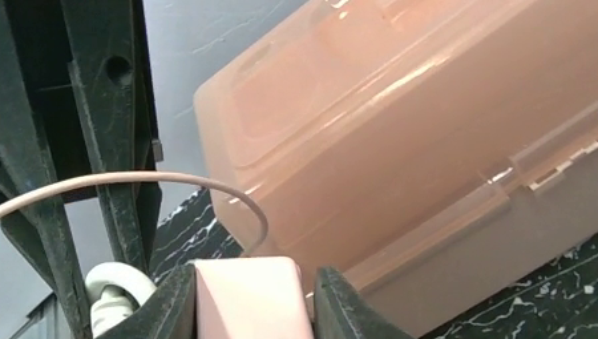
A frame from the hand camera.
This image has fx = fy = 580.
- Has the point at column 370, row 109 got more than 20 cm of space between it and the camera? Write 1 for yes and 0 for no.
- 1
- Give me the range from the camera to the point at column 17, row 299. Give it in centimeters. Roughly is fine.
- roughly 84 cm
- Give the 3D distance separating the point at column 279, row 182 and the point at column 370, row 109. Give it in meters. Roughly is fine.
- roughly 0.07 m
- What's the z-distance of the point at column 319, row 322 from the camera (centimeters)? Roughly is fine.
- roughly 13 cm
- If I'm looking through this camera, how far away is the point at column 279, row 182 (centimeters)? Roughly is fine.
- roughly 35 cm
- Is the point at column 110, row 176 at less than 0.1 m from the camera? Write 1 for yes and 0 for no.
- 0
